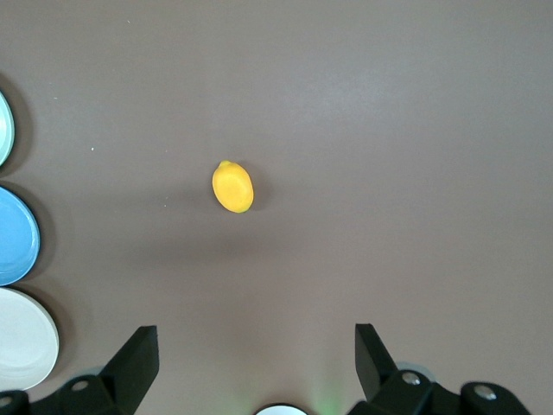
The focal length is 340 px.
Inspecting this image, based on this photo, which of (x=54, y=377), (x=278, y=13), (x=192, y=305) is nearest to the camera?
(x=278, y=13)

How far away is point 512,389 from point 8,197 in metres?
1.02

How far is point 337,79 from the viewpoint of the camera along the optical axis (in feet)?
1.79

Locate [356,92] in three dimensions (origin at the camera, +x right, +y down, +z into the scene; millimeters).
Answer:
(128, -193, 550)

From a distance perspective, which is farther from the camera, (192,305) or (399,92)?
(192,305)

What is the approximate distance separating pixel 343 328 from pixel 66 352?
0.56m

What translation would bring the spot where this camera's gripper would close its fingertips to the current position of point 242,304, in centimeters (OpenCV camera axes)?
(-5.8, 12.3, 47.3)

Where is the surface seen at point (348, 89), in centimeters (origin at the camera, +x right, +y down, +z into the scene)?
(11.5, -19.7, 54.9)

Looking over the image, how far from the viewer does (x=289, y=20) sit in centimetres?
52.9

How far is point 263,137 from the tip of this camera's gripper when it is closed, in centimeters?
44.5

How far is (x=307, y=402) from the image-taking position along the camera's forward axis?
68.1cm

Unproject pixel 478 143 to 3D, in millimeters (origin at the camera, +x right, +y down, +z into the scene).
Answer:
(338, -110, 562)

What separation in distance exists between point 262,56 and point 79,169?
1.231 feet

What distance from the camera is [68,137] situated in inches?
22.77

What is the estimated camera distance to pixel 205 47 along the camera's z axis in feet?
1.78

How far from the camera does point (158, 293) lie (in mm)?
636

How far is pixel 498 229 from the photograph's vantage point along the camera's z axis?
0.59 meters

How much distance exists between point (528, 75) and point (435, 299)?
411 mm

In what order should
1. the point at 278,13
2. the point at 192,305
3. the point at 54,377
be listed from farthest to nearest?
the point at 54,377 → the point at 192,305 → the point at 278,13

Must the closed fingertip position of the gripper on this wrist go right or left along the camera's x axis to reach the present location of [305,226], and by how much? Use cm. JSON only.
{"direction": "right", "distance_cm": 5.9}

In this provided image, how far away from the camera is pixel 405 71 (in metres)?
0.54

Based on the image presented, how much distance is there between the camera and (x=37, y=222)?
0.61m

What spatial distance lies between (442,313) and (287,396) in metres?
0.35

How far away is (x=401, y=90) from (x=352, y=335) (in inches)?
17.91

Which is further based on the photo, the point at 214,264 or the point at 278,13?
the point at 214,264

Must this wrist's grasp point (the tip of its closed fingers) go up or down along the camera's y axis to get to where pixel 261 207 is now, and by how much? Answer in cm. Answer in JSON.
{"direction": "up", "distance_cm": 6.1}

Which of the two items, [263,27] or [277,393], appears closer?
[263,27]
